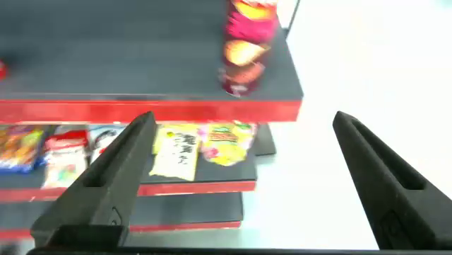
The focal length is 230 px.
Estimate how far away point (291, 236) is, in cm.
118.4
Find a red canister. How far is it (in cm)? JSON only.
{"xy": [251, 25], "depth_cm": 27.1}
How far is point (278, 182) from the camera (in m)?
1.33
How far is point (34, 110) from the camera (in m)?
0.35
